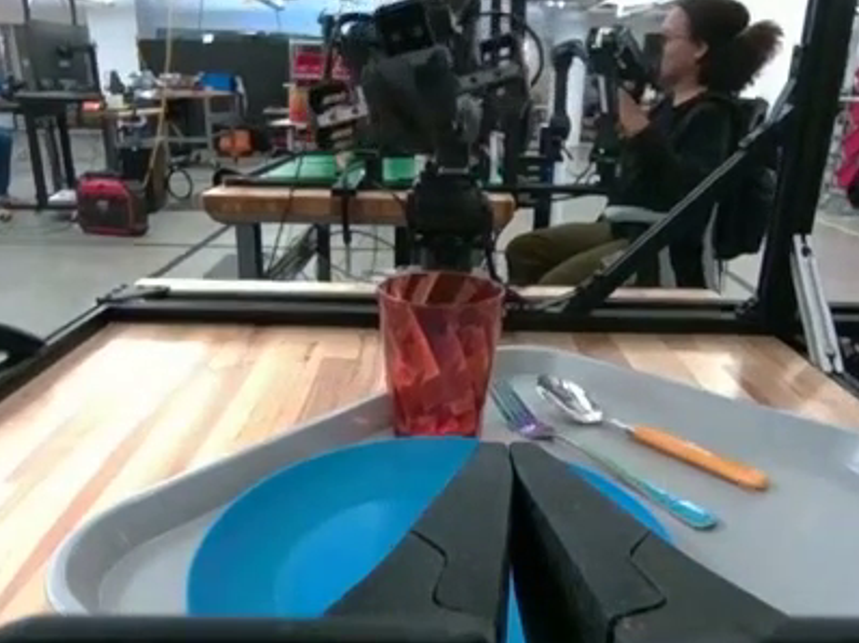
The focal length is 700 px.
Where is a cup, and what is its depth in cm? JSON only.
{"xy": [441, 324], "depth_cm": 47.0}
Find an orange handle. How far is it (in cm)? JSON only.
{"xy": [750, 477], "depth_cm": 46.6}
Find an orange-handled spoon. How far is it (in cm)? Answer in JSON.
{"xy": [557, 389], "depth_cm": 59.4}
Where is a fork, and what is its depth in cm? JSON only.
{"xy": [527, 426], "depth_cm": 53.5}
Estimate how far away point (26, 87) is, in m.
4.984
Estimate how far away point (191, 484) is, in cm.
42.6
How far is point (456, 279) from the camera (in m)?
0.536
